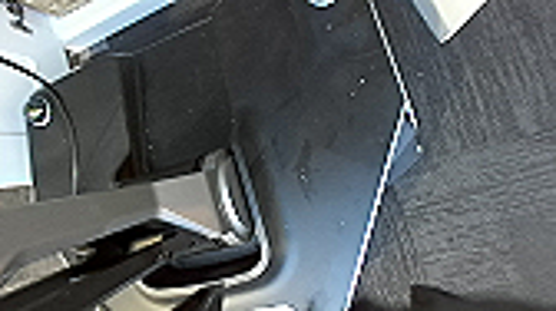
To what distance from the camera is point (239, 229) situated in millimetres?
360

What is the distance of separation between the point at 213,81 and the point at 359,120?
0.828 feet

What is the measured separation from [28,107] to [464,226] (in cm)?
89.2

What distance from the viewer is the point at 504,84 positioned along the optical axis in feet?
1.93

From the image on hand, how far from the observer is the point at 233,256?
1.477 ft

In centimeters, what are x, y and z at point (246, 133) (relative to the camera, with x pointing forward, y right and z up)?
(42.8, -3.5, 3.5)

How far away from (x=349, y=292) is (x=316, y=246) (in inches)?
2.71

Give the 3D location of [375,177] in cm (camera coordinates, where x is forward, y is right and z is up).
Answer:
(37.5, 13.7, -2.5)

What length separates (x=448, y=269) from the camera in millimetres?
611

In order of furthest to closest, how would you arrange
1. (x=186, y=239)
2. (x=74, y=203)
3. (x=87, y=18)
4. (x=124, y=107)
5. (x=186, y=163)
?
1. (x=87, y=18)
2. (x=124, y=107)
3. (x=186, y=163)
4. (x=186, y=239)
5. (x=74, y=203)

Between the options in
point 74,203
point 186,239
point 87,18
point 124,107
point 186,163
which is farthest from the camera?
point 87,18

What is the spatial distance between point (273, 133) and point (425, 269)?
47.8 centimetres

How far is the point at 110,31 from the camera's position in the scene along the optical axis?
80.1cm

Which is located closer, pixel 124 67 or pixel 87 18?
pixel 124 67

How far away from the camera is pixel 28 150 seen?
1.797ft

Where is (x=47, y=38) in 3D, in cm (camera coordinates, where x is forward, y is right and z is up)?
(73.4, -56.8, 30.7)

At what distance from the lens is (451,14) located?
480mm

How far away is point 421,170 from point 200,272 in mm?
496

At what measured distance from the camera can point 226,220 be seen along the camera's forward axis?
0.34 m

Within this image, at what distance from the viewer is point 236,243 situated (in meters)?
0.37

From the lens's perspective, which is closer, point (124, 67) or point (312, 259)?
point (312, 259)

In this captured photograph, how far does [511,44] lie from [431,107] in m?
0.19

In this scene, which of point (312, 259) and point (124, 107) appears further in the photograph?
point (124, 107)
